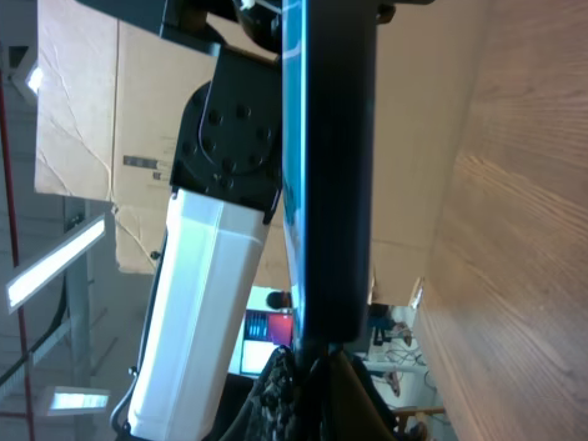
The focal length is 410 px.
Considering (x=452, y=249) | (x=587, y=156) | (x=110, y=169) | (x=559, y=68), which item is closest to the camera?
(x=587, y=156)

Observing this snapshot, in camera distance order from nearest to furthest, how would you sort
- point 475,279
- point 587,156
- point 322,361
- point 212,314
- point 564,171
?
point 322,361
point 212,314
point 587,156
point 564,171
point 475,279

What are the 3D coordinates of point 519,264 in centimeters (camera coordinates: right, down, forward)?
(30.6, 5.9, 52.7)

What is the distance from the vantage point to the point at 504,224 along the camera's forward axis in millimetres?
576

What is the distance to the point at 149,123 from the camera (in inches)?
31.16

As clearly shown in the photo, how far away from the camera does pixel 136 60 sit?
75.9cm

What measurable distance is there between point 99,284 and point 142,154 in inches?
145.35

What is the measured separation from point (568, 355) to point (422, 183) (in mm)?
463

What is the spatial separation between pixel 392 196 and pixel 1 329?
4.042 meters

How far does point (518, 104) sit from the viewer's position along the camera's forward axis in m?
0.580

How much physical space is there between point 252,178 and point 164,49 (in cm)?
64.9

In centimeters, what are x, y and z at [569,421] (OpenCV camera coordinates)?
(28.8, 21.0, 40.2)

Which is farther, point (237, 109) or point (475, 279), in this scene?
point (475, 279)

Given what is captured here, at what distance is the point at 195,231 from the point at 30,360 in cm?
452.2

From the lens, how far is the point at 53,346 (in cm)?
411.3

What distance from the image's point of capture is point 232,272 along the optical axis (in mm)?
240

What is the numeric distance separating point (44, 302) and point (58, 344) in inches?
21.68

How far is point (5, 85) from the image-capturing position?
3.267 m

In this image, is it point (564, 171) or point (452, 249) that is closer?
point (564, 171)

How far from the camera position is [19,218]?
360.0cm

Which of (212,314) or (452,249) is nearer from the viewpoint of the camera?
(212,314)

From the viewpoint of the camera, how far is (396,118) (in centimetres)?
78.4

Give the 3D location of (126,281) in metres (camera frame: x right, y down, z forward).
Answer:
(-1.630, 0.599, 4.071)
